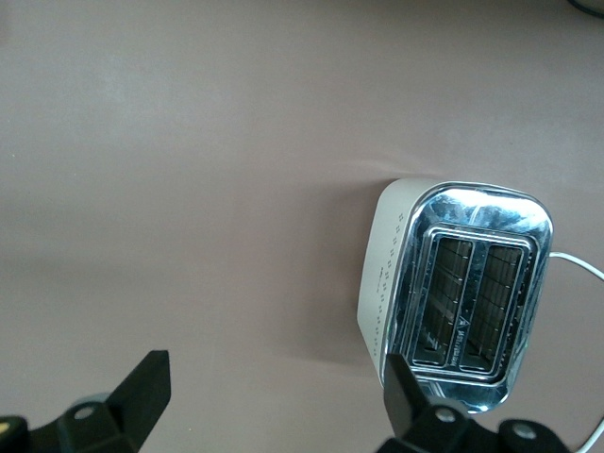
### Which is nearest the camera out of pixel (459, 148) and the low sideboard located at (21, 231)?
I can't tell, because I don't see any low sideboard.

